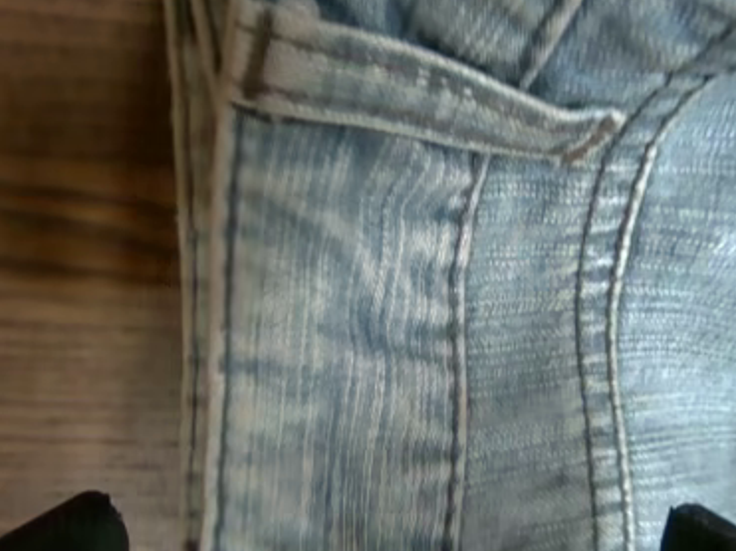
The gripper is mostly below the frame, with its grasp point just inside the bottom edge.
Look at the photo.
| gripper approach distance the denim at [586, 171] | 0.03 meters. |
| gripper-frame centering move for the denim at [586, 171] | 0.03 meters to the right; 0.05 meters up. |
